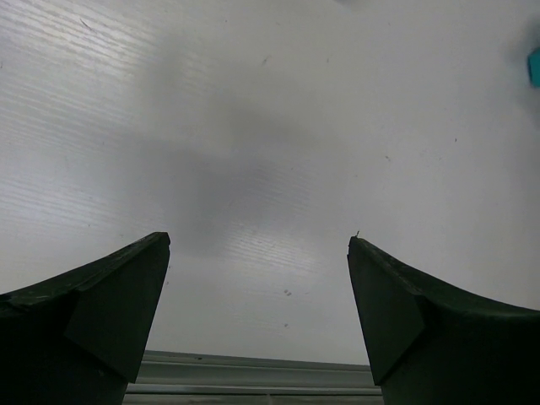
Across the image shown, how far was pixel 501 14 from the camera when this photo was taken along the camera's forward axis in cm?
28.7

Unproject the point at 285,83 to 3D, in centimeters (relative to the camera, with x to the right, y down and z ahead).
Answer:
(1.2, -9.3, 25.3)

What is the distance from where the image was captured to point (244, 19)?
228 mm

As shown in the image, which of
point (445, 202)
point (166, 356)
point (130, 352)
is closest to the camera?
point (130, 352)

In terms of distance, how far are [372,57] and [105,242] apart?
25.8 centimetres

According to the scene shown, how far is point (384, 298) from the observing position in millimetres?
102

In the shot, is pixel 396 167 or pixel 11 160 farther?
pixel 396 167

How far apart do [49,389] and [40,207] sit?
0.655ft

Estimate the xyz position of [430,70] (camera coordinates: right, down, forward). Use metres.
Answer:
(0.140, -0.118, 0.286)

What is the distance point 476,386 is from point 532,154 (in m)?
0.400

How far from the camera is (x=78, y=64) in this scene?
209 mm

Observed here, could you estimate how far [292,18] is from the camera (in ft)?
0.779

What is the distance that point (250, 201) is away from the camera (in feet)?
0.918

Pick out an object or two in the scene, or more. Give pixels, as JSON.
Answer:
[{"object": "teal lego", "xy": [535, 66]}]

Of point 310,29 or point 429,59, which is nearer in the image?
point 310,29

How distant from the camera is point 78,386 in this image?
0.082 metres

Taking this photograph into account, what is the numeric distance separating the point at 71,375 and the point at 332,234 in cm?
26.2

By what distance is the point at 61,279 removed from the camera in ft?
0.301
